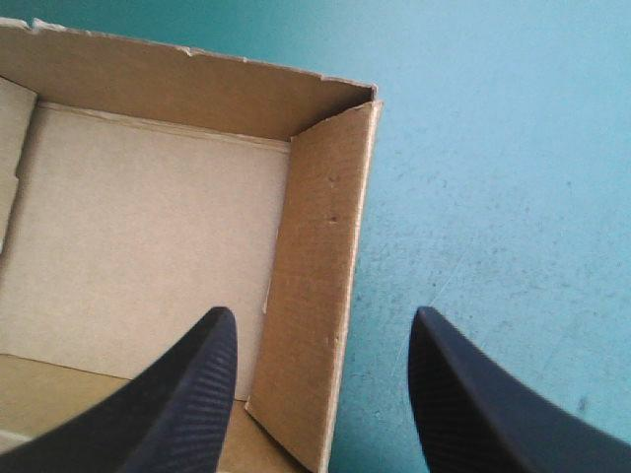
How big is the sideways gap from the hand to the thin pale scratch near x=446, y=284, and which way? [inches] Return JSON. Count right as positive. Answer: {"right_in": 3.4}
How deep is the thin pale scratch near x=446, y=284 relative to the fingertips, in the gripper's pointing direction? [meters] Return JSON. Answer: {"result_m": 0.189}
